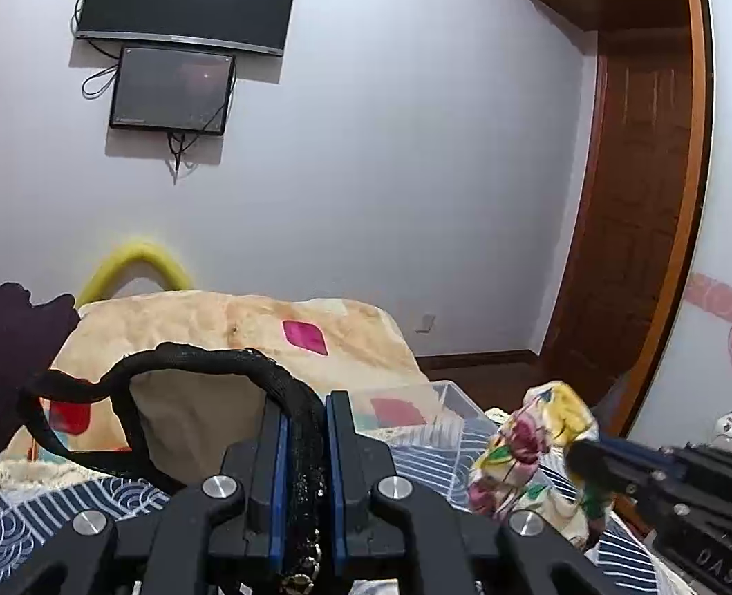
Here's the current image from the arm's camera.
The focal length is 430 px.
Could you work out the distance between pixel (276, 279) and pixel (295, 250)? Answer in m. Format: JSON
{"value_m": 0.13}
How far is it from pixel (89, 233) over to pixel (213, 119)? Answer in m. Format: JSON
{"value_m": 0.59}
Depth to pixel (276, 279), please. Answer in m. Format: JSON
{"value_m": 1.62}
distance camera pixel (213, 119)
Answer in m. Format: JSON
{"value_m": 1.25}
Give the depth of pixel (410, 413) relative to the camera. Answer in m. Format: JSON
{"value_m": 0.40}
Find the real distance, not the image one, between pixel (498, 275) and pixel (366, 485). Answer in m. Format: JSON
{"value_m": 2.18}
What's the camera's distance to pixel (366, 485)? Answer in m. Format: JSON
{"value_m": 0.08}
